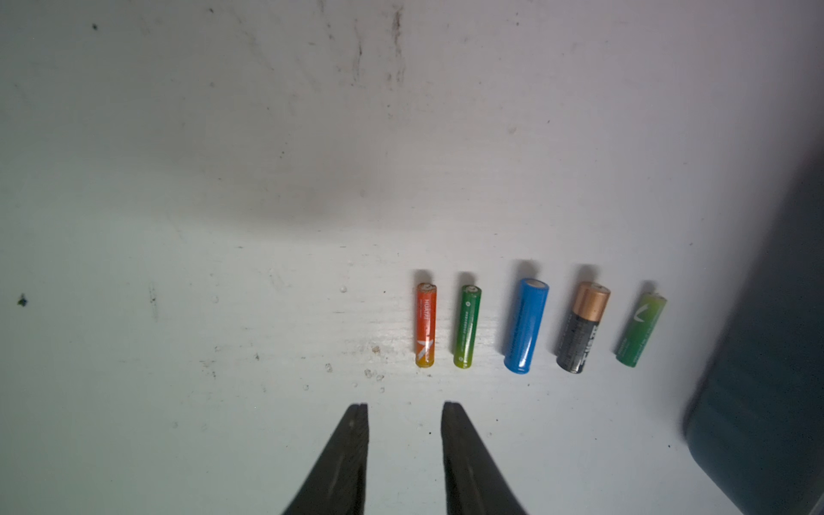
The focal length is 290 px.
How far forward along the gripper's pointing direction does the slim green battery at 466,327 sit relative to the gripper's fingertips? Round it. about 0.06 m
Is the slim green battery at 466,327 sitting left or right of the fingertips? right
Figure out whether the copper-topped black battery at 582,331 lies left or right of the hand. right
How far must I push the gripper forward so the fingertips line up with the pale green battery at 640,330? Round it. about 0.07 m
Along the approach axis only, how far from the fingertips to the slim orange battery at 425,325? Round it. about 0.05 m
Please say if the pale green battery at 640,330 is on the left or right of the tool. right
